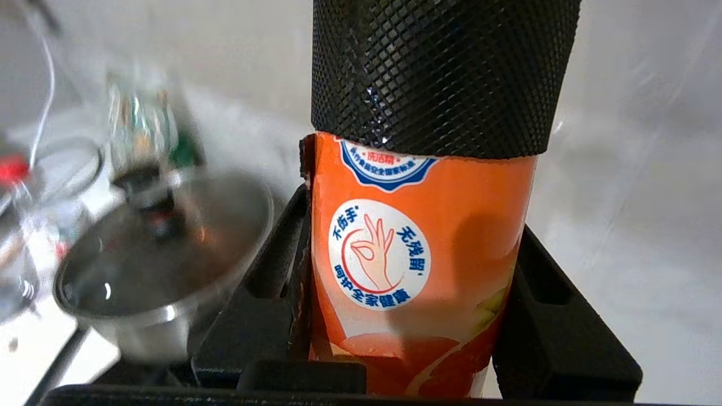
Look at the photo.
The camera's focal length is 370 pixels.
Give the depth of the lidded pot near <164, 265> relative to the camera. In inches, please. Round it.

16 in

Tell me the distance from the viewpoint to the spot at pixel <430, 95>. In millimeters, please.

67 mm

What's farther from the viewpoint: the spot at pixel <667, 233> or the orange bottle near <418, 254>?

the spot at pixel <667, 233>

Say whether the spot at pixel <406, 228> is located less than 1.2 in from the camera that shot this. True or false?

false

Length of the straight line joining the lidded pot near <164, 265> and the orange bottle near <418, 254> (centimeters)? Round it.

41 cm

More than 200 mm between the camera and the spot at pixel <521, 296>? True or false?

false

